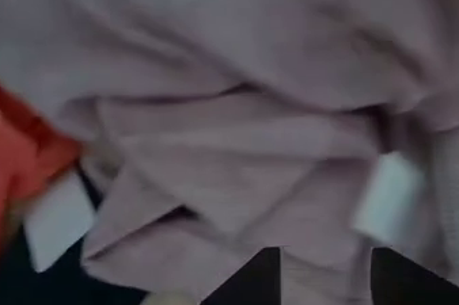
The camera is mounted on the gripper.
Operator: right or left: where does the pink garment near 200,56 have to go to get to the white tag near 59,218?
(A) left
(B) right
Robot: A
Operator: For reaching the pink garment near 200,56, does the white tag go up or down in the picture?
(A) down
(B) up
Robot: B
